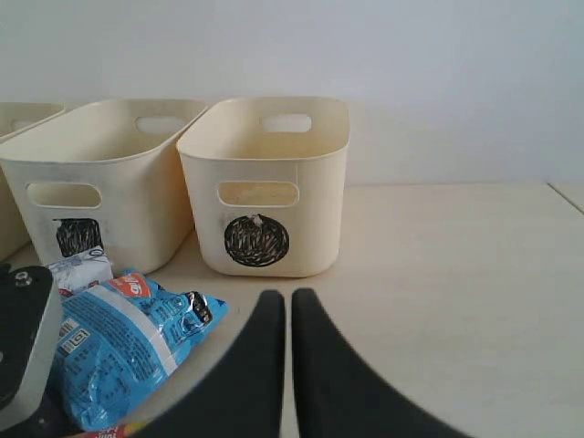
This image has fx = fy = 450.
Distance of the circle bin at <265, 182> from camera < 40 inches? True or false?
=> True
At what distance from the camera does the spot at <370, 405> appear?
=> 2.6 inches
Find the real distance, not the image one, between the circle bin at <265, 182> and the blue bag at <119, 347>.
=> 7.3 inches
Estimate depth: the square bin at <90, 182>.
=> 17.0 inches
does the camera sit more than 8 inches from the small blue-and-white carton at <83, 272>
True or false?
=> True
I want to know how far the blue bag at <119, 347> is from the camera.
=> 13.0 inches
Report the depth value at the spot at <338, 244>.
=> 20.0 inches
